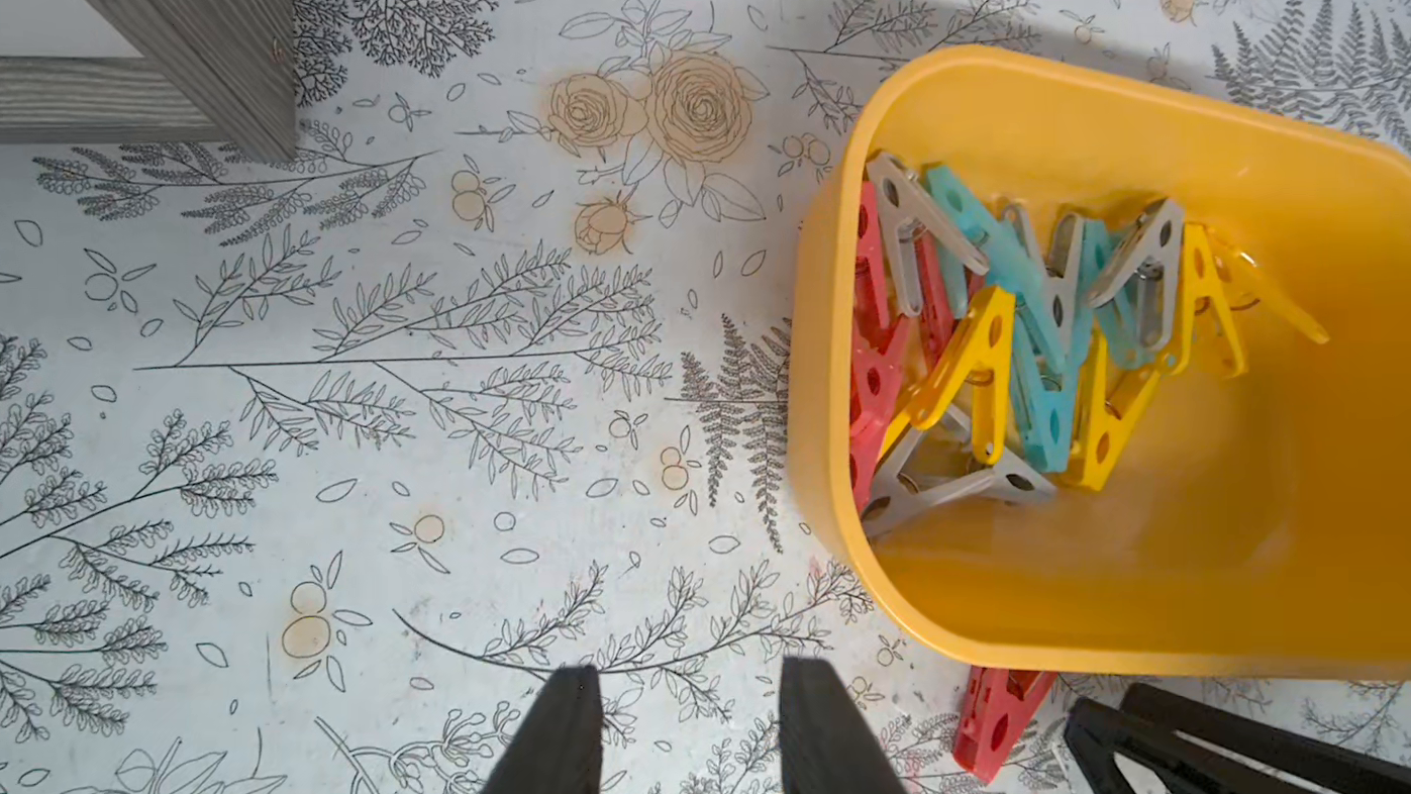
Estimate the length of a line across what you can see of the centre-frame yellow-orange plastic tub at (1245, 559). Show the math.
True size: about 16.2 cm
Opposite edges: (1134, 672), (1173, 91)
Size in pixels = sqrt((1173 - 1134)^2 + (672 - 91)^2) = 582 px
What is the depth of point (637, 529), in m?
0.22
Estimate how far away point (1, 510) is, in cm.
18.6
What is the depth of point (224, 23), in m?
0.17
